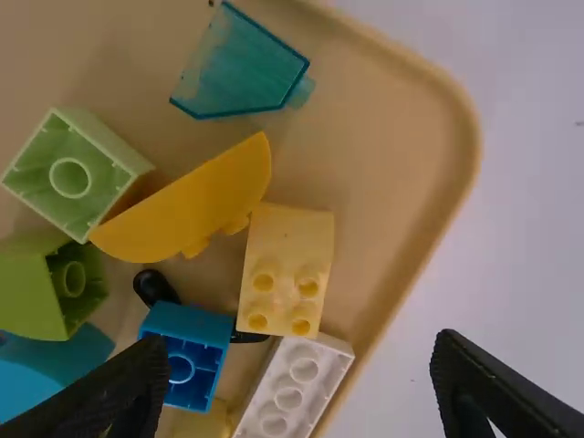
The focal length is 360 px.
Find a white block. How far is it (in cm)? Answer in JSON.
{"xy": [294, 388], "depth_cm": 15.7}
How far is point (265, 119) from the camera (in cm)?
13.6
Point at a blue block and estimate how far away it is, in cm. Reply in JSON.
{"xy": [187, 354], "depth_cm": 13.1}
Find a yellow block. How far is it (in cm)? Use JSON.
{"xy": [287, 268], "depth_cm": 13.4}
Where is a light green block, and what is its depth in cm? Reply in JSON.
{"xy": [74, 174], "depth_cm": 11.8}
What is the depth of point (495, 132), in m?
0.14
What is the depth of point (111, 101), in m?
0.13
